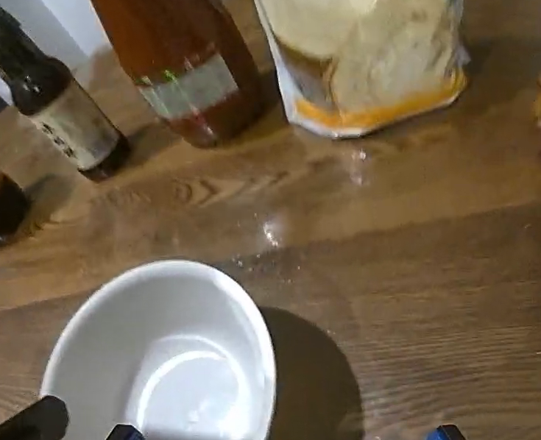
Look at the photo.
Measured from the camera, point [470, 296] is 18.9cm away.
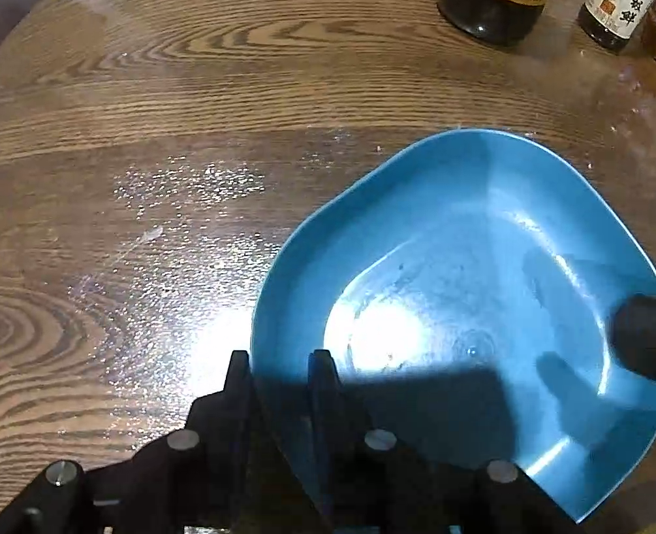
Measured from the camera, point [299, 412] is 12.2cm away.
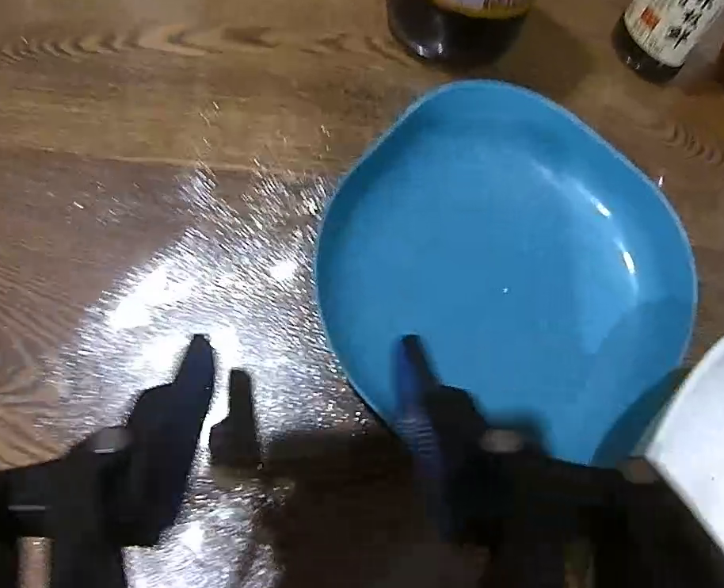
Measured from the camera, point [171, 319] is 15.3cm away.
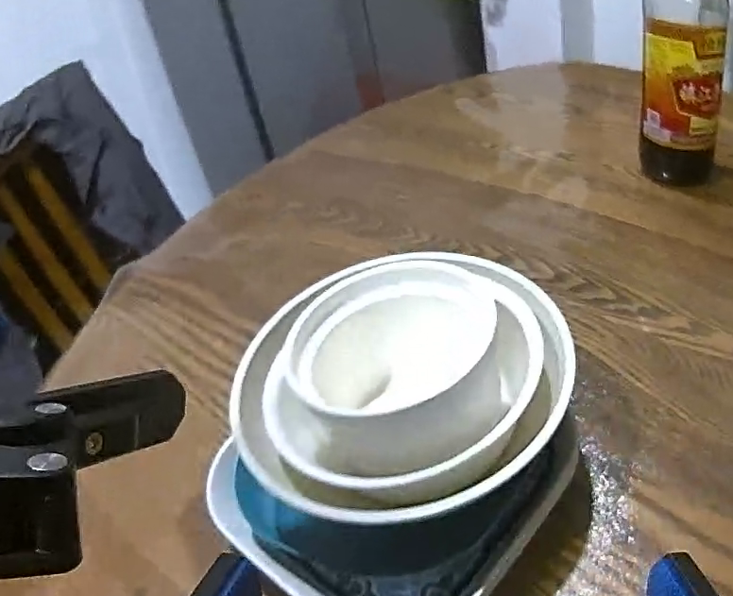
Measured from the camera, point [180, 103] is 182.0cm away.
